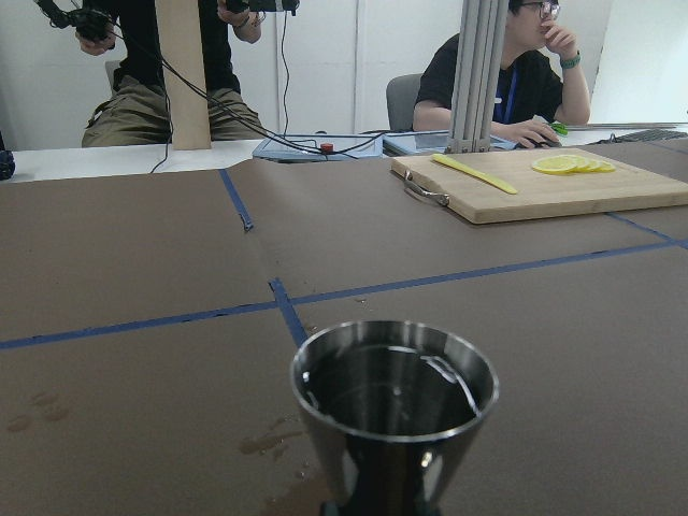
dist the point at (460, 200) to the point at (260, 433) (centimeters)? Answer: 37.7
dist the point at (316, 375) to the point at (440, 402) (centimeters)? Answer: 4.6
dist the point at (303, 49) to the point at (198, 114) (centimeters)? Answer: 146.8
How far away from the viewer does the point at (260, 433) sit (centimeters)? Answer: 25.8
What's the camera's distance to the point at (460, 200) (centimeters)? Answer: 55.4
Which object has the greater depth, the point at (555, 85) or the point at (198, 114)? Answer: point at (555, 85)
